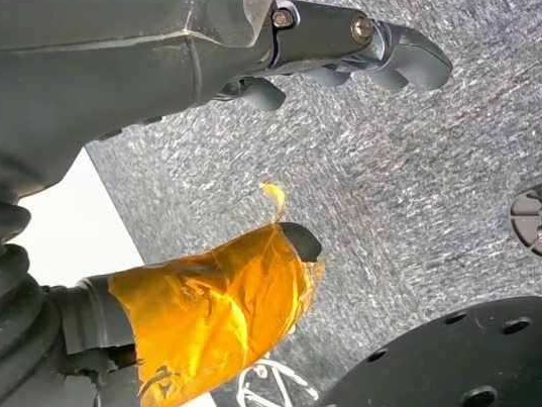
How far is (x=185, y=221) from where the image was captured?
1.390 meters

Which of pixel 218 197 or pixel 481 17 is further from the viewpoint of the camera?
pixel 218 197

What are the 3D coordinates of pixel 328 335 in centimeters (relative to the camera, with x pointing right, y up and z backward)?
(14.6, -32.9, -107.9)

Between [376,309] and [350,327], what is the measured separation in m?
0.106

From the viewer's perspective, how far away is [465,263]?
74.9 cm

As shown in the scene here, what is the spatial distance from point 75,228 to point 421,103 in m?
1.379

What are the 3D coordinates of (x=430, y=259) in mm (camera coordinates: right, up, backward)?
(304, -106, -797)

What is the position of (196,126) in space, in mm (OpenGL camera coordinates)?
(-195, 207, -1209)

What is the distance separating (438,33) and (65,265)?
1450mm

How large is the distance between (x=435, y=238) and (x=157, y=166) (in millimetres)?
920

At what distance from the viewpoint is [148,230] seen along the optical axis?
1563mm

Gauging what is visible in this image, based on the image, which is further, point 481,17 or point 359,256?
point 359,256

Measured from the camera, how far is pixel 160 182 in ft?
4.655

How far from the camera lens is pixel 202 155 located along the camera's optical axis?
4.018 feet

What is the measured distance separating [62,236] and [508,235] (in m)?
1.484

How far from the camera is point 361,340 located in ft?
3.293

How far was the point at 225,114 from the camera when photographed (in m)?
1.111

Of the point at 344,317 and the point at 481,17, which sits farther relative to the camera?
the point at 344,317

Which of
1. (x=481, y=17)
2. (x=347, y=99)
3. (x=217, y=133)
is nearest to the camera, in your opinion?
(x=481, y=17)

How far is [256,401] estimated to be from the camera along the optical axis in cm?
132.5

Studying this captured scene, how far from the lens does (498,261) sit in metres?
0.703

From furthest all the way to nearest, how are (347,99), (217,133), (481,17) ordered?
(217,133)
(347,99)
(481,17)

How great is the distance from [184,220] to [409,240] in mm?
776
